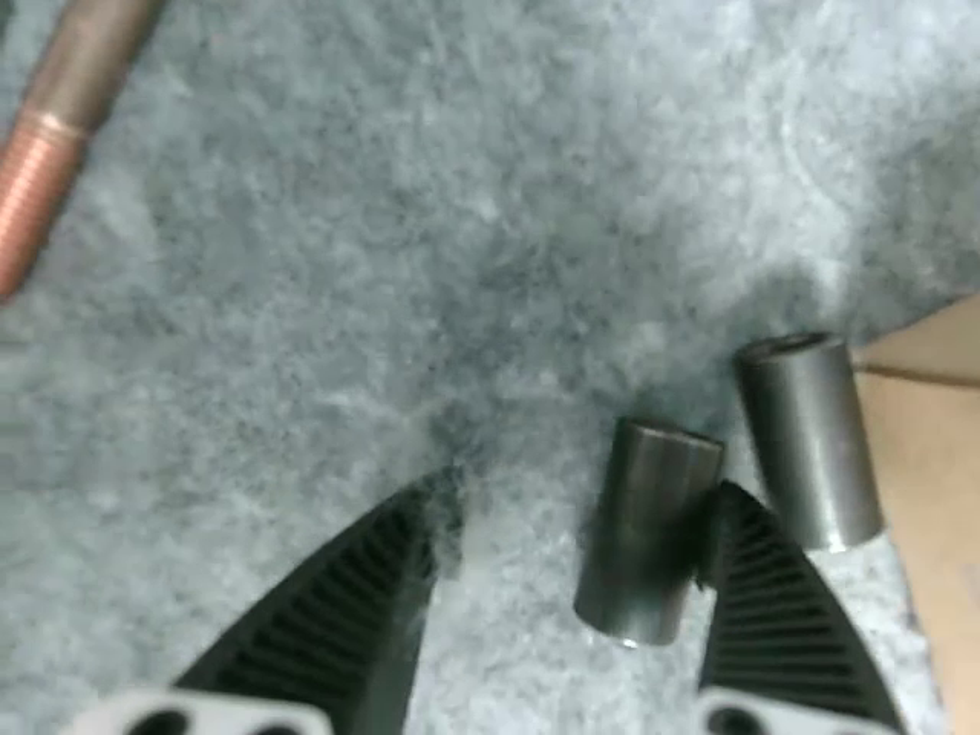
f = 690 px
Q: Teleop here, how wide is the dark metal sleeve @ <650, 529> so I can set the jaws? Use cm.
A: 2cm
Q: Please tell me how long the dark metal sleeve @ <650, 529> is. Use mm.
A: 36mm
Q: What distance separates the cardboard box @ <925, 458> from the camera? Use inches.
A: 5in
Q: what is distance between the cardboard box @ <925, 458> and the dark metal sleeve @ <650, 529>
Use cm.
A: 5cm
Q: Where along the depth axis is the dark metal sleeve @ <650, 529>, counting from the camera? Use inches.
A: 5in
